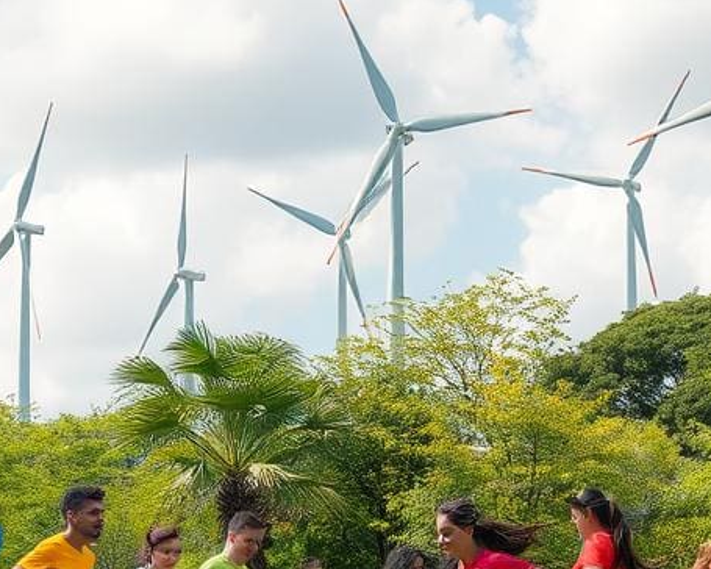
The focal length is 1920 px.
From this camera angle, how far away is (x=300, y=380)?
27.6 metres

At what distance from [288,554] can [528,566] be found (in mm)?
22717

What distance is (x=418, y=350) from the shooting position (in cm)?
3468

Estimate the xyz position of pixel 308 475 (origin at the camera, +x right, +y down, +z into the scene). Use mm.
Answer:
(-658, 2691, 26996)

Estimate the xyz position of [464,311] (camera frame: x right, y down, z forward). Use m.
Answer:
(1.96, 0.49, 34.69)

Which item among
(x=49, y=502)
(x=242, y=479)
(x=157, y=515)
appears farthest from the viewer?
(x=49, y=502)

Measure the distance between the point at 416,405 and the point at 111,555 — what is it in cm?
900

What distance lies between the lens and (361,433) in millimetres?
32215

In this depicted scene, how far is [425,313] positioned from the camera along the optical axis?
116 feet

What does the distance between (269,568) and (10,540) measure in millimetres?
7705

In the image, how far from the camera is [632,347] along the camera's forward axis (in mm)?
60982

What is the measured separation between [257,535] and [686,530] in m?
18.8

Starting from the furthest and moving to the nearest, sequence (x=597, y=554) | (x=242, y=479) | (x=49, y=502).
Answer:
(x=49, y=502) > (x=242, y=479) > (x=597, y=554)

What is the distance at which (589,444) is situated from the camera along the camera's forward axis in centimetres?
3100

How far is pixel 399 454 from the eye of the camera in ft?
107

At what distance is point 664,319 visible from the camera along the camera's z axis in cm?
6141

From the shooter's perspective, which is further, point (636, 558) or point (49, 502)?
point (49, 502)

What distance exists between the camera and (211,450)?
26.7 m

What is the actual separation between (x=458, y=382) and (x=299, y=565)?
5.14 meters

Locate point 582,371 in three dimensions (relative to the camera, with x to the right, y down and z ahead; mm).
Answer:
(7245, 2787, 62193)

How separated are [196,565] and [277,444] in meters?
2.88

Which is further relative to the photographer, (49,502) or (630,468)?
(49,502)

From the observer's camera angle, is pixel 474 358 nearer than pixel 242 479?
No
